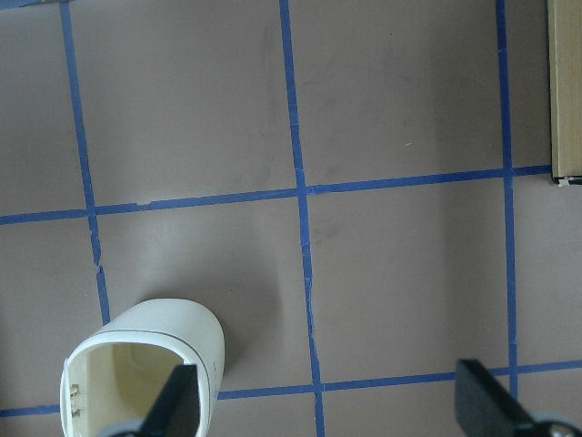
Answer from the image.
Q: How far is point (497, 193) from point (174, 178)? Use cm. Round it.
A: 37 centimetres.
Q: Find the real distance, not the image one, between point (110, 300) and point (436, 292). Use cm. Round it.
A: 39 centimetres.
Q: From the camera, how far is point (110, 300)? Use cm. Round it.
A: 50 centimetres.
Q: please estimate depth for point (174, 178)
Use cm. Round it.
A: 48 centimetres.
